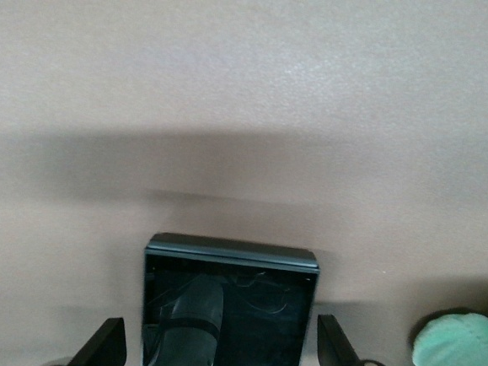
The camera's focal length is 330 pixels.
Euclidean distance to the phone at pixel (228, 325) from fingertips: 3.0 cm
